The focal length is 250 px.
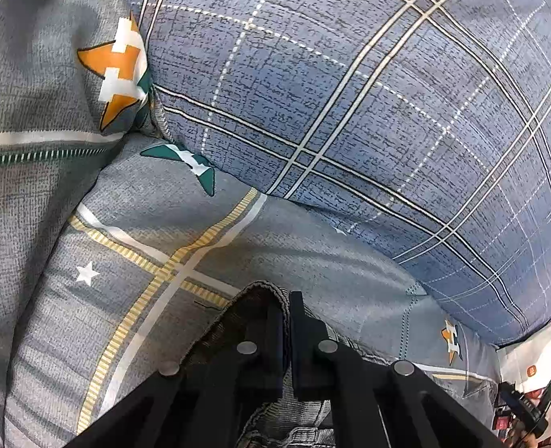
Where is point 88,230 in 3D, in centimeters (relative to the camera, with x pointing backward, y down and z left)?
(-12.0, 0.3, 11.5)

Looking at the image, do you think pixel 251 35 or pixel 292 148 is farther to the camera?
pixel 292 148

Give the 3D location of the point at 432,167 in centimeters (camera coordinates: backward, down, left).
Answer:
(-15.8, -4.4, -11.9)

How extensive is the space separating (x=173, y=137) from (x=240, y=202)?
8.0cm

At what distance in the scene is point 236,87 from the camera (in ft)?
0.465

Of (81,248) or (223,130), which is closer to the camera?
(81,248)

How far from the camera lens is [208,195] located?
6.96 inches

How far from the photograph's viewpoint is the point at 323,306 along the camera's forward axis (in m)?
0.176

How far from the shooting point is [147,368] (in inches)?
4.15

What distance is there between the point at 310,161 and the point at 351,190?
0.131ft

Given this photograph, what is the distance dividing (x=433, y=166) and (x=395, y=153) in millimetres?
36

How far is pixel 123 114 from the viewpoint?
0.448 feet

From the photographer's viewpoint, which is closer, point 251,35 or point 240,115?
point 251,35

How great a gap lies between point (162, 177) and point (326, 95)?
126mm

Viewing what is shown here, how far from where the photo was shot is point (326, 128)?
15.2 cm

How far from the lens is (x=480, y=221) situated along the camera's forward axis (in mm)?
182

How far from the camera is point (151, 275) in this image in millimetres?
131

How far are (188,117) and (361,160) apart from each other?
0.130 metres

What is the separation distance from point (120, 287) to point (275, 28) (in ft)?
0.576

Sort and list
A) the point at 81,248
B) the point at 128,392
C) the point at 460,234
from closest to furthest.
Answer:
the point at 128,392
the point at 81,248
the point at 460,234

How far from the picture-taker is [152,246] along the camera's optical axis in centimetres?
13.7

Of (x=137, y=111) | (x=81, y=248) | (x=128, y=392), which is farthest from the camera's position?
(x=137, y=111)

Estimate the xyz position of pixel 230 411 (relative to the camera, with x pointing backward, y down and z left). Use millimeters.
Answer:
(-49, 48, 12)
